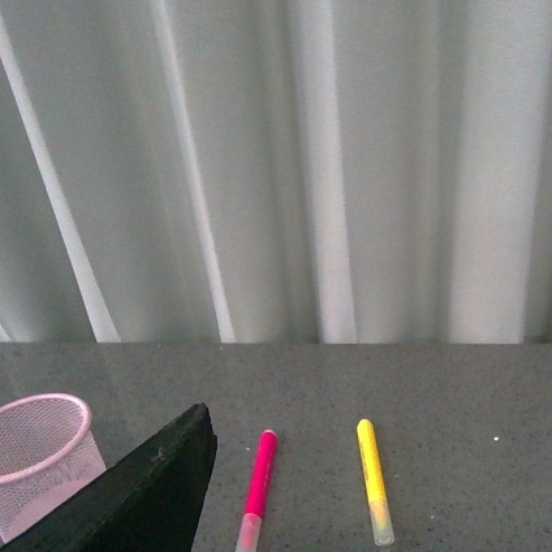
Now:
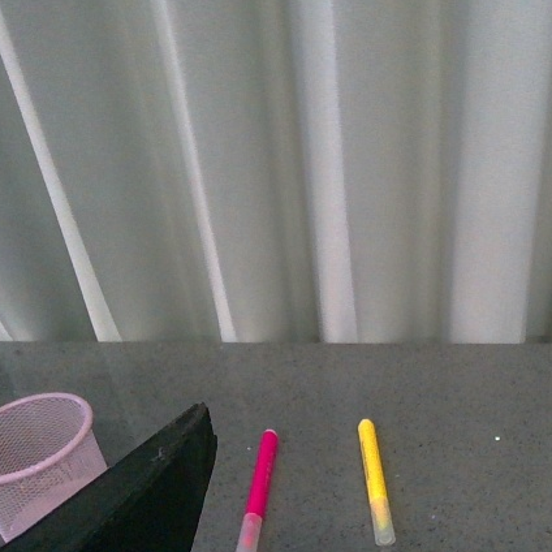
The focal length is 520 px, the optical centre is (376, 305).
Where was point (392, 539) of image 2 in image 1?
[391, 539]
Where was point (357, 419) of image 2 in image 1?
[356, 420]
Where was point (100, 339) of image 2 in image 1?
[99, 340]
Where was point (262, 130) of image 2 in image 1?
[261, 131]
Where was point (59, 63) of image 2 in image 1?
[58, 64]
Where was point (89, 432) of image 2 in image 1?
[88, 433]
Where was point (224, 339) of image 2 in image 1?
[223, 339]
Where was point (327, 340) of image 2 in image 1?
[326, 341]
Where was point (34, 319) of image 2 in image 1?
[33, 320]
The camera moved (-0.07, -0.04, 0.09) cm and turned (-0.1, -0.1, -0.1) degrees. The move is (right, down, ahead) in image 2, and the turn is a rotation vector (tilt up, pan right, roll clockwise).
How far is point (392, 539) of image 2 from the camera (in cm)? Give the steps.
Same point in image 1: (391, 539)
Lens distortion: small
Without the rotation = (391, 539) rotated by (0.1, 0.1, 0.1) degrees = (391, 538)
Parallax in x = 391 - 392 = -1 px, too small to triangulate
Depth by eye ≈ 40.0 cm
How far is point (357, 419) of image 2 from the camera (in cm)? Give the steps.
Same point in image 1: (356, 420)
Lens distortion: small
Without the rotation = (356, 420) rotated by (0.1, 0.1, 0.1) degrees = (357, 419)
Parallax in x = 357 - 357 = 0 px, too small to triangulate
Depth by eye ≈ 52.4 cm
